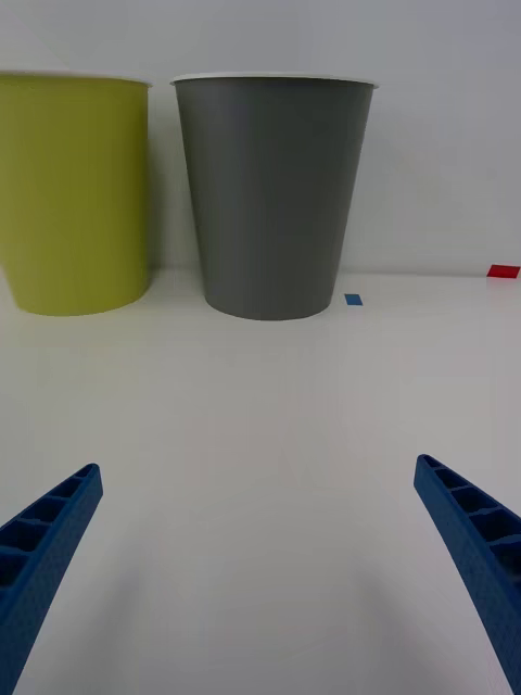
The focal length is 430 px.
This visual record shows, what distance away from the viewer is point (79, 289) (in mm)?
454

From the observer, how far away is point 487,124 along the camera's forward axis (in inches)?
20.85

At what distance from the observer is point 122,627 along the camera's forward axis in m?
0.181

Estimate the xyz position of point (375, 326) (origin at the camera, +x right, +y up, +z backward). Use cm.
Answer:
(12.5, 2.4, -46.0)

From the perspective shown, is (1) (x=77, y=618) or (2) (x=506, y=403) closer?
(1) (x=77, y=618)

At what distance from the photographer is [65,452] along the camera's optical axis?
0.276 m

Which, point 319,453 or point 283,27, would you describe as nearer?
point 319,453

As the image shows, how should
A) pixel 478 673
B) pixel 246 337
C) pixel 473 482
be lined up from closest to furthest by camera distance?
pixel 478 673 → pixel 473 482 → pixel 246 337

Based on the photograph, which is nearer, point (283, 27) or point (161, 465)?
point (161, 465)

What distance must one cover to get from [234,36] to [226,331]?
341 millimetres

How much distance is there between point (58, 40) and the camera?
0.482 m

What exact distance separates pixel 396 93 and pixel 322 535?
0.517 metres

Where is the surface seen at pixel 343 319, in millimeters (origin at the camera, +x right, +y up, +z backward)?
(94, 32, -473)

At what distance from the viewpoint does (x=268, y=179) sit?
0.390 m

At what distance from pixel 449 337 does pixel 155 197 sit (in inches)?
16.12

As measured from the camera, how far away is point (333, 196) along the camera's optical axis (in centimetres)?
41.8

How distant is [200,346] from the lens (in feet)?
1.346

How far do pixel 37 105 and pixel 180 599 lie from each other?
0.394m

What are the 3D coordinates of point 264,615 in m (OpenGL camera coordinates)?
(0.002, -0.118, -0.187)

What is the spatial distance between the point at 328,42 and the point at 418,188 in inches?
8.22

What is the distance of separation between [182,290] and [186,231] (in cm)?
10.2

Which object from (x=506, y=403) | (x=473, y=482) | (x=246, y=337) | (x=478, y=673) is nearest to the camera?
(x=478, y=673)

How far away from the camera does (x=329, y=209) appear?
42.4 centimetres
